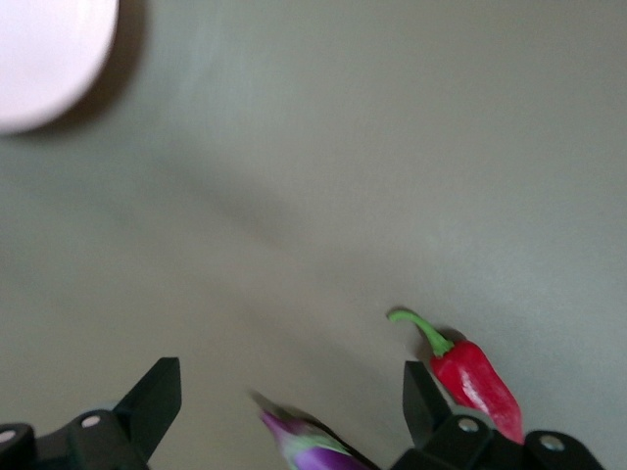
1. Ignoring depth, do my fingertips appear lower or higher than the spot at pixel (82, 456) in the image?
higher
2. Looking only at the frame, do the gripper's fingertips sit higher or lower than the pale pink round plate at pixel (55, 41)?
lower
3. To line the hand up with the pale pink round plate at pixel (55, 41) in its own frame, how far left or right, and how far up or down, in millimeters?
187 mm to the left; 200 mm up
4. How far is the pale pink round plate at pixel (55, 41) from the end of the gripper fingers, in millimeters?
~306 mm
